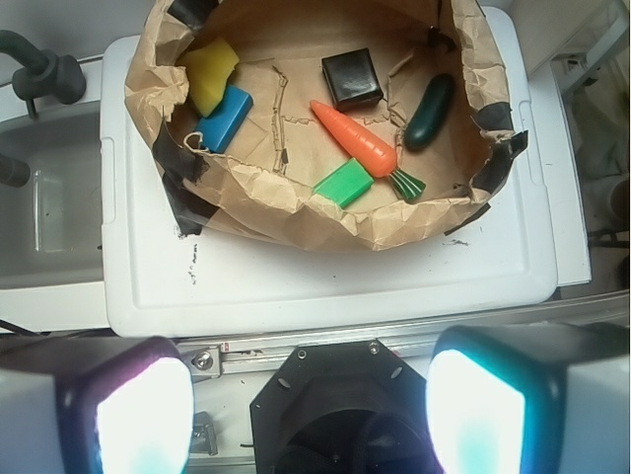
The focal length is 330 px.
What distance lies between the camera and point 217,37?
0.285 m

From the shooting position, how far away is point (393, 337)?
30.1cm

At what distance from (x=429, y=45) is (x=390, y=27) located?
0.041 meters

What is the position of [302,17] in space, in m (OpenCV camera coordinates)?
(0.002, -0.207, 0.290)

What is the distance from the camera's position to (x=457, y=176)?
11.39 inches

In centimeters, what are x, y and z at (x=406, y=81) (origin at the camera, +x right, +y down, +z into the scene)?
(10.1, -15.1, 30.0)

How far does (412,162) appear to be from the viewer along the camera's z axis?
293mm

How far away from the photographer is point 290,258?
306mm

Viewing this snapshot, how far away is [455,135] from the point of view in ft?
0.945

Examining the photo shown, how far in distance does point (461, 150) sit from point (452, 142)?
0.014 m

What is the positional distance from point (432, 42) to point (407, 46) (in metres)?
0.023

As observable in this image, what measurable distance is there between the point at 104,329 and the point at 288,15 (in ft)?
1.157

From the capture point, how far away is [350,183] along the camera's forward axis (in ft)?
0.934

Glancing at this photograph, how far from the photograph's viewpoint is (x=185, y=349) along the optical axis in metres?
0.303
